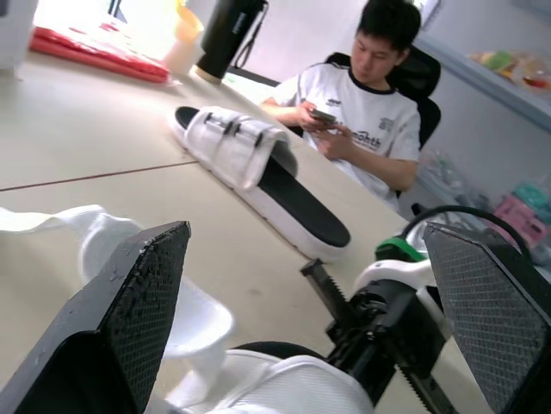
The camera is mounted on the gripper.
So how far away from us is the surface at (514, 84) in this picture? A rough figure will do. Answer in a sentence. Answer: The surface at (514, 84) is at a depth of 119 centimeters.
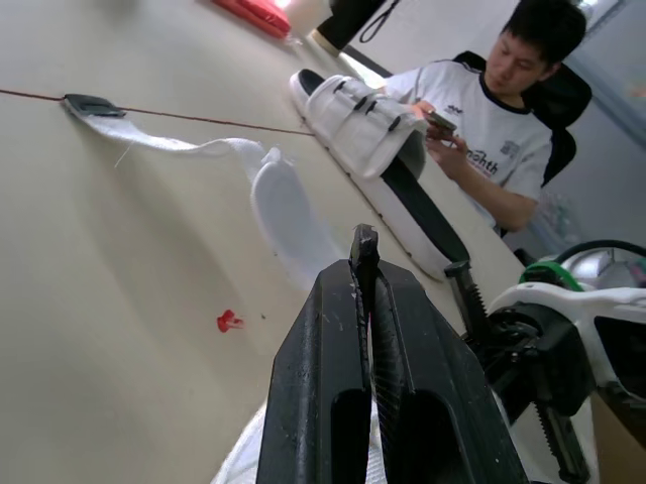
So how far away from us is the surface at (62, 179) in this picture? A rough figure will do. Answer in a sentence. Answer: The surface at (62, 179) is at a depth of 16 centimeters.
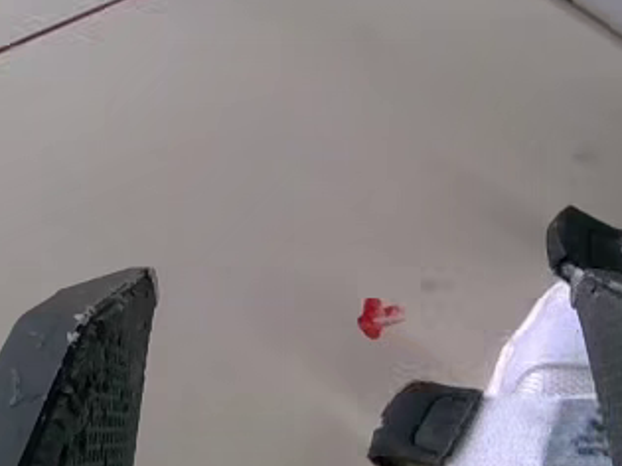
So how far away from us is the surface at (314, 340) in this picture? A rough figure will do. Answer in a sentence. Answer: The surface at (314, 340) is at a depth of 19 centimeters.
